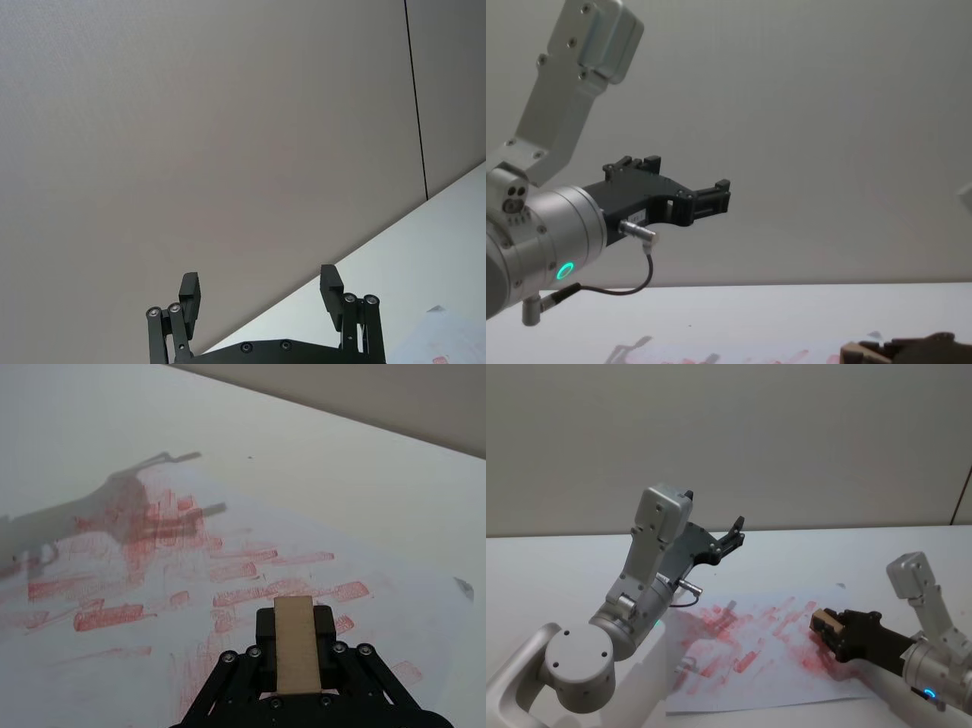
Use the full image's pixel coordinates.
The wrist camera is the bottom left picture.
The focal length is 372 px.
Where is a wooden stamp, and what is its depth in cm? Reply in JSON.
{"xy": [295, 651], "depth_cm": 14.6}
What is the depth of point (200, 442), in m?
0.367
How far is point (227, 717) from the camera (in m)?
0.105
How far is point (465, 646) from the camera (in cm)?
20.4
